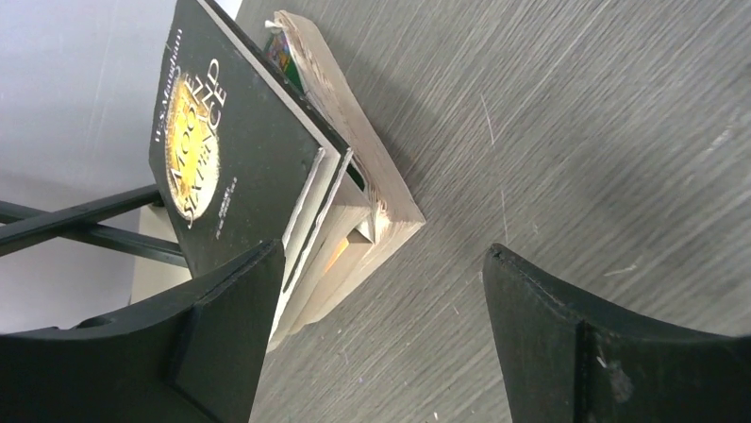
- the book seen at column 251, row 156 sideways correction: 7 cm left
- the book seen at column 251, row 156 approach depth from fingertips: 7 cm
